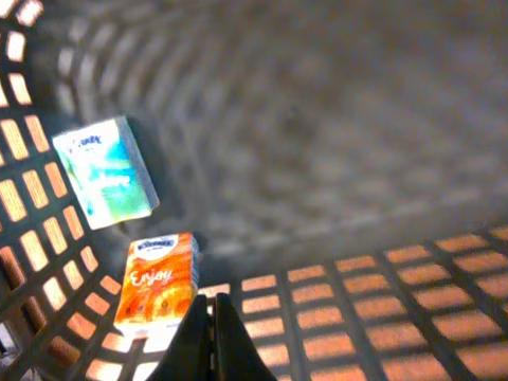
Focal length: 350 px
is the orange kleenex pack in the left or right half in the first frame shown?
left

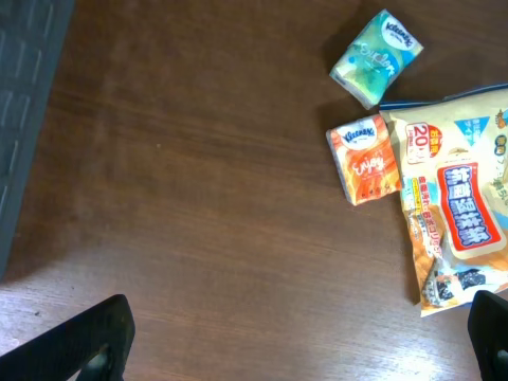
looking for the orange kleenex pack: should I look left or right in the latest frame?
right

